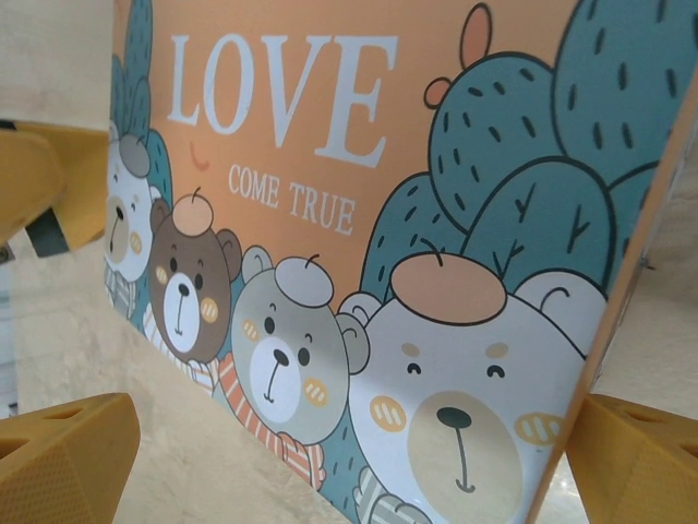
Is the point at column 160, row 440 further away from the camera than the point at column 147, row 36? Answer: Yes.
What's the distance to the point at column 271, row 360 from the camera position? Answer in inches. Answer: Around 4.3 inches.
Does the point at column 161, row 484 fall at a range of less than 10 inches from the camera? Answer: No.
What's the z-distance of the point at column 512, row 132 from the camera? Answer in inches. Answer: Around 2.5 inches.
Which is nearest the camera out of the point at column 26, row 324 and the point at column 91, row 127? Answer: The point at column 91, row 127.
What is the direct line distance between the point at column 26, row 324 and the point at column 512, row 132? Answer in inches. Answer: Around 27.0 inches.
